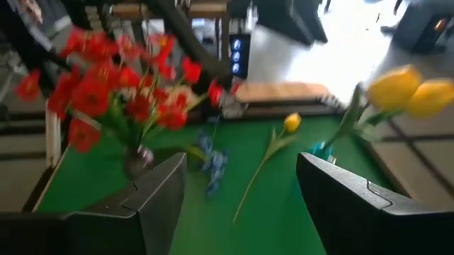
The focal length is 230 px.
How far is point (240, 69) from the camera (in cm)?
225.3
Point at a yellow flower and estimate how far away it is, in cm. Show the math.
Pixel: (393, 88)
Opposite edges: (382, 75), (408, 100)
Apparent size = sqrt((408 - 382)**2 + (100 - 75)**2) = 36 px
Real size ~ 3.4 cm
Depth = focal length * real size / apparent size = 230 * 3.4 / 36 = 21.7 cm
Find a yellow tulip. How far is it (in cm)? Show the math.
Pixel: (292, 121)
Opposite edges: (285, 129), (299, 115)
Apparent size = sqrt((299 - 285)**2 + (129 - 115)**2) = 20 px
Real size ~ 5.0 cm
Depth = focal length * real size / apparent size = 230 * 5.0 / 20 = 57.5 cm
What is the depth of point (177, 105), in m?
0.296
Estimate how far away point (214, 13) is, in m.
1.377
